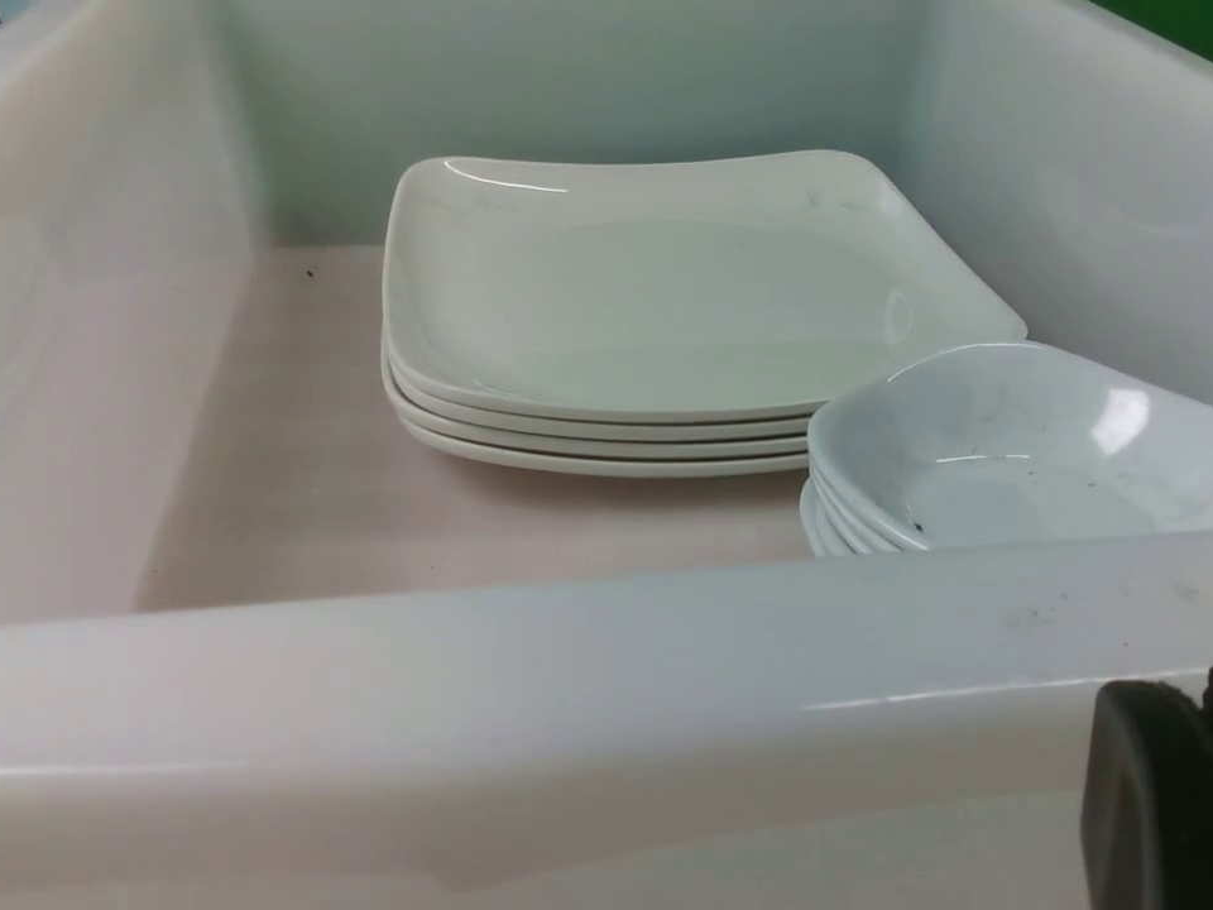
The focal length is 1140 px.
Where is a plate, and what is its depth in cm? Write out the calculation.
Position in the image: (700, 292)
Endpoints: (384, 293), (983, 283)
Apparent size = sqrt((983 - 384)^2 + (293 - 283)^2) = 599 px
Real size ≈ 24.2 cm
Depth = focal length * real size / apparent size = 1140 * 24.2 / 599 = 46.1 cm
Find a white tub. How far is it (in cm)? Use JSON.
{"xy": [768, 734], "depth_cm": 12.9}
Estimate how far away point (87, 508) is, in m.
0.34
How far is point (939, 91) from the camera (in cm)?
56.5
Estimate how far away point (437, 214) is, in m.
0.52
